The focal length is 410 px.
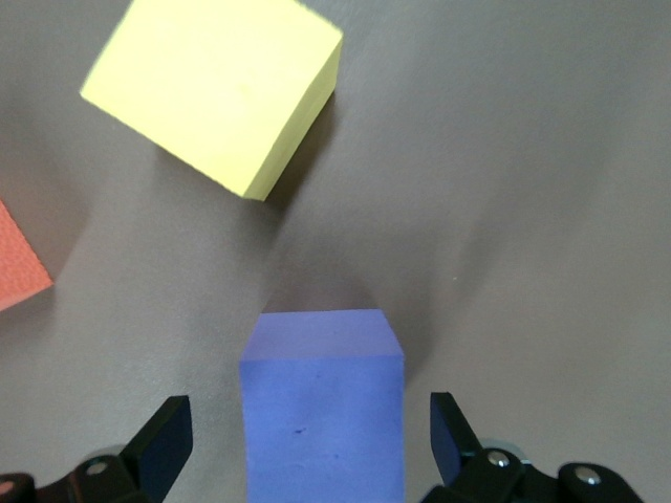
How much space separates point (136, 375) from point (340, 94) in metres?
0.169

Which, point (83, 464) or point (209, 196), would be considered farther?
point (209, 196)

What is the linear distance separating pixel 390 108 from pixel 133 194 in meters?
0.127

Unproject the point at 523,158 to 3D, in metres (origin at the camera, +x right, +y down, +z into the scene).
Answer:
(0.090, -0.046, 0.195)

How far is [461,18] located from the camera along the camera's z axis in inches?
7.26

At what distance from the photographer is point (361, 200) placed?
0.194 m

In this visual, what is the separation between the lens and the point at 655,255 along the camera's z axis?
0.671ft

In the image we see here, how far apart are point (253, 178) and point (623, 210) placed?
0.602 feet

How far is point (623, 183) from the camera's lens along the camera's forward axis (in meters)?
0.199

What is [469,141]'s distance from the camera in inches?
7.58

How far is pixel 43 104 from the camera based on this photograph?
0.597 ft

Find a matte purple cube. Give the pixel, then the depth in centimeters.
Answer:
(321, 413), 14.3 centimeters

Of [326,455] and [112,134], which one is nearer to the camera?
[326,455]

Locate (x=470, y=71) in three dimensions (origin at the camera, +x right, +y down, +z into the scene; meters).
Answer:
(0.062, -0.085, 0.188)

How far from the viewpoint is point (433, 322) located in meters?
0.204

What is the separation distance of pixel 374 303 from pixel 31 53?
19.3 cm

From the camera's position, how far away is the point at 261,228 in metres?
0.194

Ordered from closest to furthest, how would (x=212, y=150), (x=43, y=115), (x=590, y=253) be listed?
1. (x=212, y=150)
2. (x=43, y=115)
3. (x=590, y=253)
